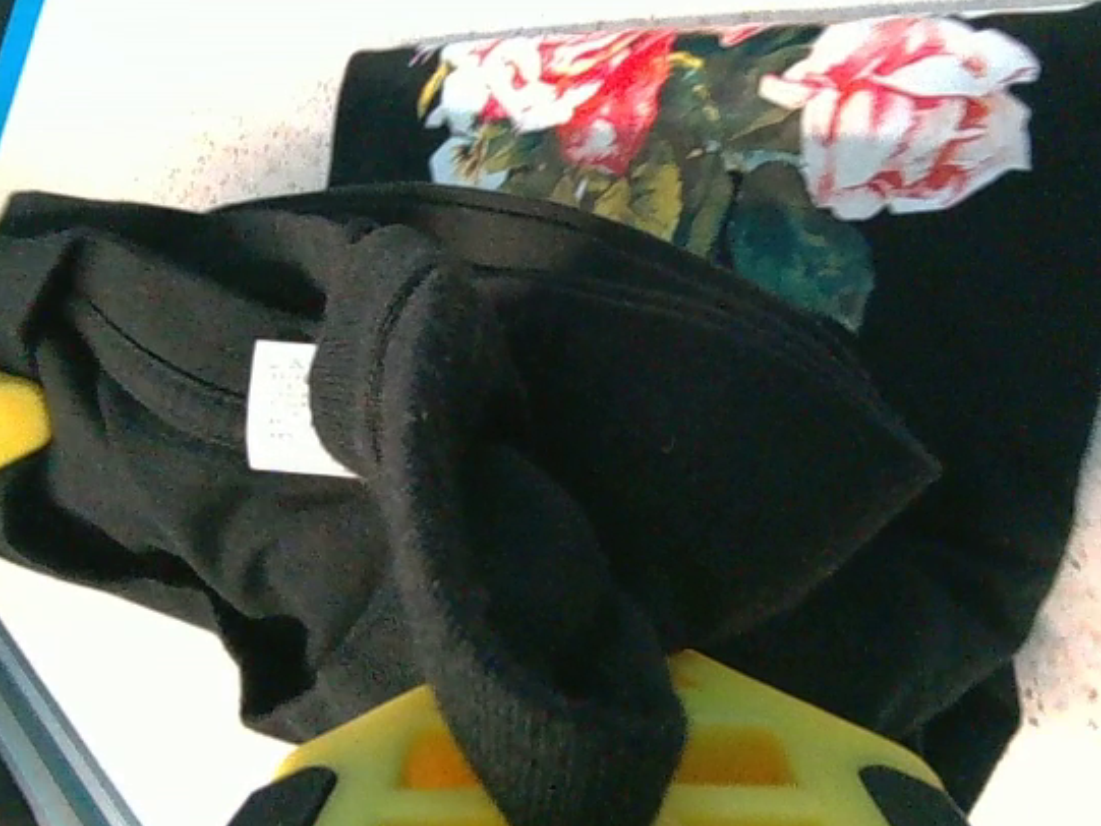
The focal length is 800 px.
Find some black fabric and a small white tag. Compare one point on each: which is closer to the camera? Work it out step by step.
Black fabric: pixel (613, 462), depth ≈ 10.5 cm
Small white tag: pixel (283, 442), depth ≈ 16.0 cm
Compare the depths: 10.5 < 16.0
Closer: black fabric
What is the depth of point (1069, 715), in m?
0.165
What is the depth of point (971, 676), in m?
0.155
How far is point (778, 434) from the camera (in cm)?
10.9
